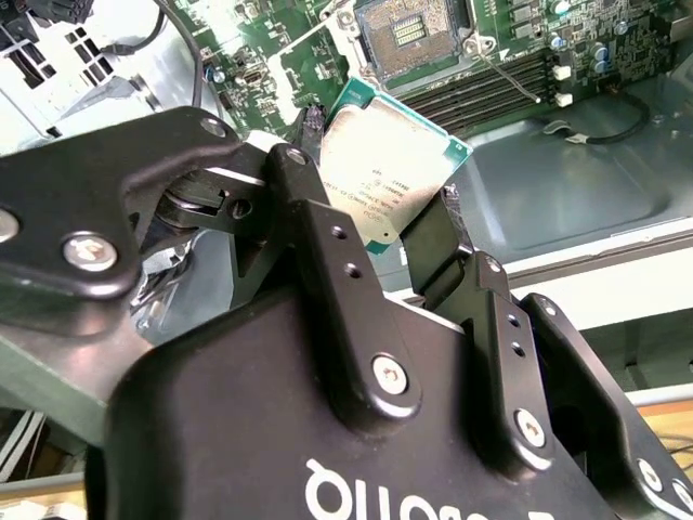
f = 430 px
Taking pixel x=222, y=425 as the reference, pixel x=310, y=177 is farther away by 6 cm.
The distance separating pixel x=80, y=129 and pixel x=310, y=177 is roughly 20 cm.
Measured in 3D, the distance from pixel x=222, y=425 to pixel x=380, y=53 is 28 cm.
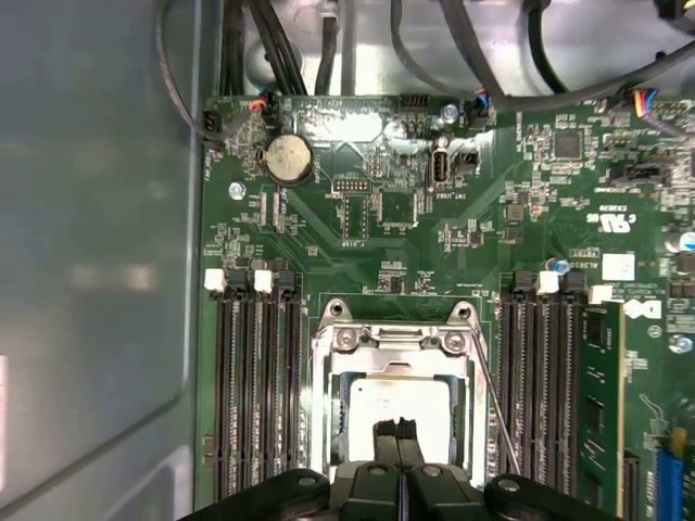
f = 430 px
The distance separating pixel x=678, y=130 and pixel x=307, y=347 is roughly 19 cm.
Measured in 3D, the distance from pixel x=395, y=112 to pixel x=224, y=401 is 15 cm.
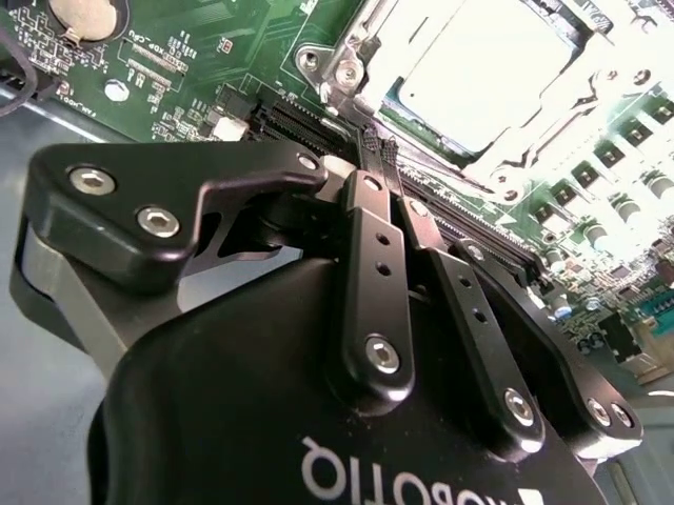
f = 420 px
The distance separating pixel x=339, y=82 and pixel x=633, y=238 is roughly 14 cm.
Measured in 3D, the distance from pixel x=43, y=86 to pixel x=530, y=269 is 20 cm.
